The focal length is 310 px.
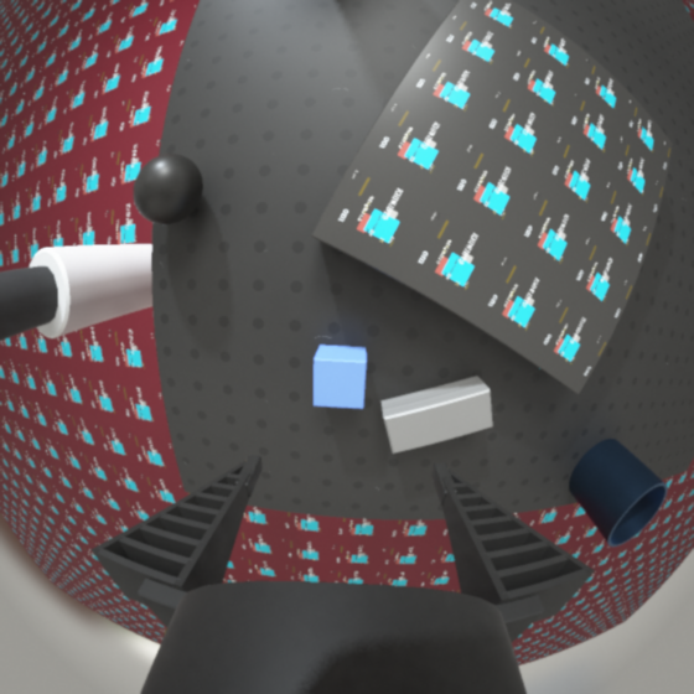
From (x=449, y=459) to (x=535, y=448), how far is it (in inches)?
3.41

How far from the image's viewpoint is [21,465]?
127.7 cm

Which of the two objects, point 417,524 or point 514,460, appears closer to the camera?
point 514,460

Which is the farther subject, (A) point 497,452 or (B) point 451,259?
(A) point 497,452

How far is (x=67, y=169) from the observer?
0.758 metres

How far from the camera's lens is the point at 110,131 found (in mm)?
726

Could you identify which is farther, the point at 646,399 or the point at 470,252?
the point at 646,399

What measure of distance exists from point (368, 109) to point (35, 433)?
2.259 m

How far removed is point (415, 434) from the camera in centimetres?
20.4

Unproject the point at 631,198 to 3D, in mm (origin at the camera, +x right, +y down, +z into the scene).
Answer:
(212, -110, 142)

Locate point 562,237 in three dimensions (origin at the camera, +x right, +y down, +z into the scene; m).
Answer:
(0.138, -0.070, 0.156)

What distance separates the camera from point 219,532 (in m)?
0.078

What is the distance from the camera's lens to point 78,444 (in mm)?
1121

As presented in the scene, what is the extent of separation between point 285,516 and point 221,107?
130.8 centimetres

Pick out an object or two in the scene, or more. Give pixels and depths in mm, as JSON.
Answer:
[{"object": "mug", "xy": [616, 490], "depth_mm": 181}, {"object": "cube", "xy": [340, 377], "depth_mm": 190}, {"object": "box", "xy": [508, 186], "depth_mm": 151}, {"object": "ball", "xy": [167, 188], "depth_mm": 149}, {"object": "block", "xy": [438, 414], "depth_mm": 200}]

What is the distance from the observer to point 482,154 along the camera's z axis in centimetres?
14.6

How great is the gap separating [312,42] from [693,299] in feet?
1.489

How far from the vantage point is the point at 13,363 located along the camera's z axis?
40.44 inches
